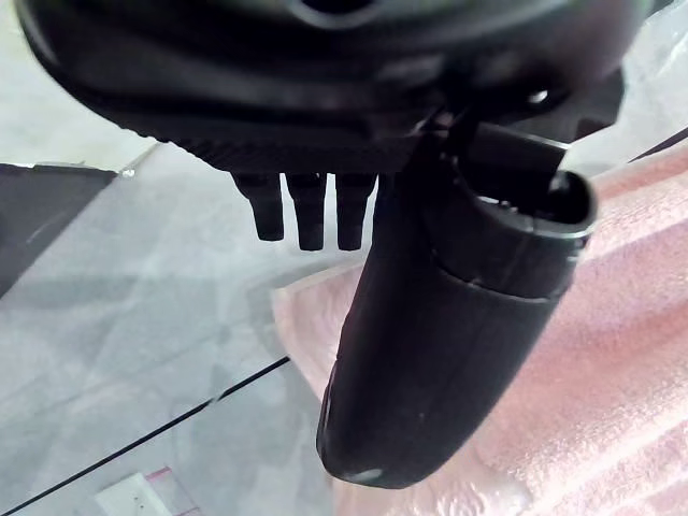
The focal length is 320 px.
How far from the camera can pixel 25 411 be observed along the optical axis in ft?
1.503

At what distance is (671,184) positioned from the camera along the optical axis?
6.62 inches

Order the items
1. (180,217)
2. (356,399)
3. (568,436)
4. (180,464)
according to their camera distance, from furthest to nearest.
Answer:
(180,464) → (180,217) → (568,436) → (356,399)

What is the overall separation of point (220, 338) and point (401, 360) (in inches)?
13.07

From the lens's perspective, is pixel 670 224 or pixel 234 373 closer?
pixel 670 224

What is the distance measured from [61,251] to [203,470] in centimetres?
30.3

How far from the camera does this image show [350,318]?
0.247 ft

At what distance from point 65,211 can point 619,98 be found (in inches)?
16.11

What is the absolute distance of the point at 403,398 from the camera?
0.065 meters

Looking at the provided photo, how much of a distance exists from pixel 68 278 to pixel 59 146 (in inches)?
8.62

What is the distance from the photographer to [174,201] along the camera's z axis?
325mm

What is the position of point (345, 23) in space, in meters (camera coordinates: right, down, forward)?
(-0.002, -0.030, 0.040)

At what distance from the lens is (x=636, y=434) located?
0.650 ft

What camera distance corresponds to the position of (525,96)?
47 millimetres

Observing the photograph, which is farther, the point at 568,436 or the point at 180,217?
the point at 180,217

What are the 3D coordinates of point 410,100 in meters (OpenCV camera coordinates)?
(0.007, -0.025, 0.047)

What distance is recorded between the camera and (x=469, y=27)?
39 millimetres
